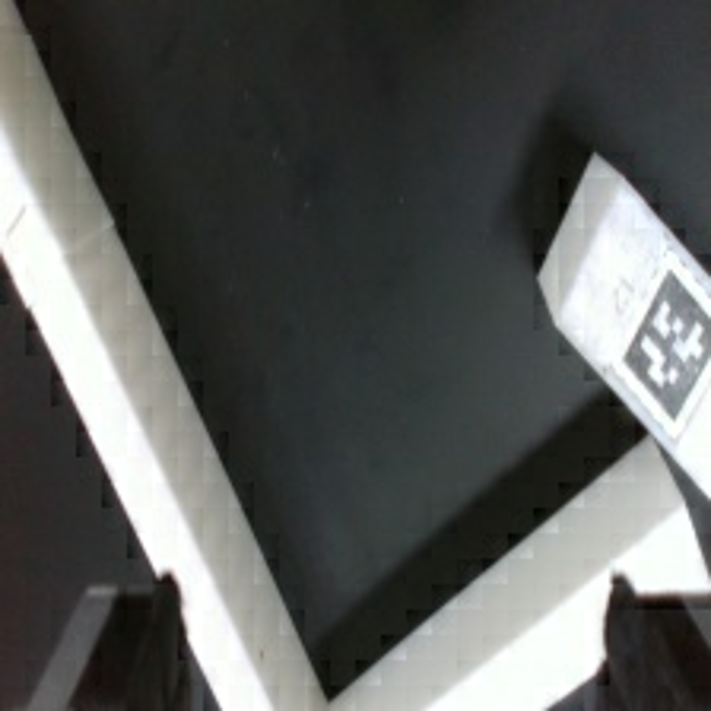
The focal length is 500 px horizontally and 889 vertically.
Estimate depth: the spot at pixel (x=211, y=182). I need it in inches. 7.6 in
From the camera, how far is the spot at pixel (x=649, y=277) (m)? 0.145 m
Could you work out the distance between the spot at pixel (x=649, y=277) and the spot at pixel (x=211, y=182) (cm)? 15.0 cm
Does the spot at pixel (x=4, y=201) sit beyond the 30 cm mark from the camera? no
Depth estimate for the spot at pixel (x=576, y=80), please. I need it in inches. 6.6 in
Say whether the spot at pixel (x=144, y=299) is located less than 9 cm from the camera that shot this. no
